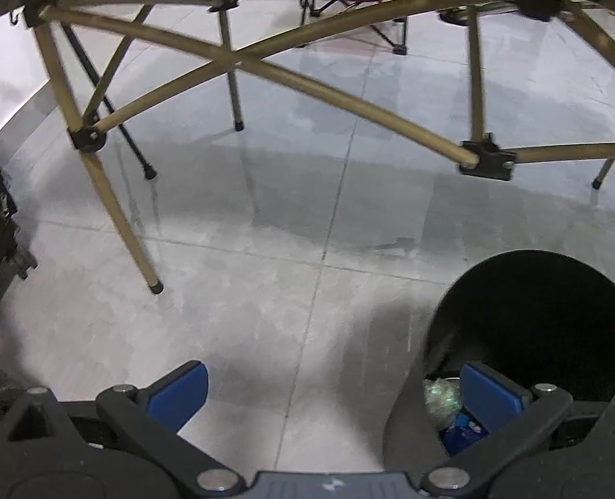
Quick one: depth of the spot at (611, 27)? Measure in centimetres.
The spot at (611, 27) sits about 163.4 cm away.
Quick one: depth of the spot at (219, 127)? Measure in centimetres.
The spot at (219, 127) sits about 84.9 cm away.
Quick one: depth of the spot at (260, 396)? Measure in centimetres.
The spot at (260, 396) sits about 49.3 cm away.
